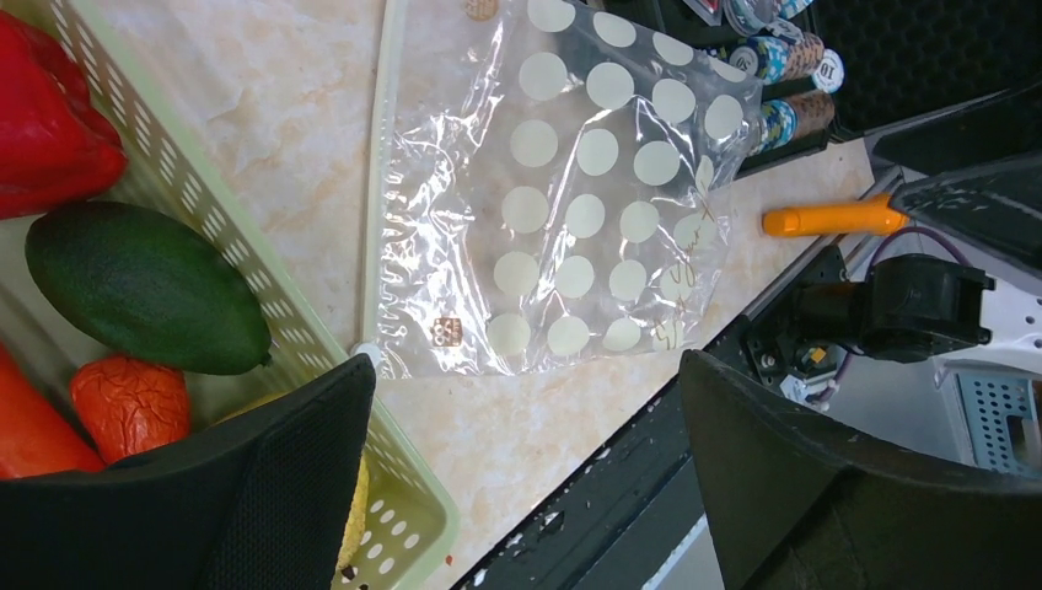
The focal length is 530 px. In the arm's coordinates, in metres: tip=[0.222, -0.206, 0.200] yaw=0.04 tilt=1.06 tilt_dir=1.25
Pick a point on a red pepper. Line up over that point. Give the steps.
Red pepper: pixel (63, 160)
Where the gripper would land: (354, 351)
Offset right in the image ≈ -0.123 m
Offset up in the image ≈ 0.070 m
Image right, in the arm's axes = (cos(yaw), sin(yaw)) = (cos(0.04), sin(0.04)) = (0.999, 0.040)
Image up, in the arm's axes = (-sin(yaw), cos(yaw)) = (-0.040, 0.999)
Move = offset right × image right + offset up × image up = -0.123 × (0.999, 0.040) + 0.070 × (-0.040, 0.999) = (-0.126, 0.065) m
New position = tip + move = (0.222, -0.206) + (-0.126, 0.065) = (0.096, -0.141) m
Distance to move = √((-0.126)² + 0.065²) = 0.142 m
Lined up before the move (within 0.02 m)? 0.142 ≥ 0.02, so no
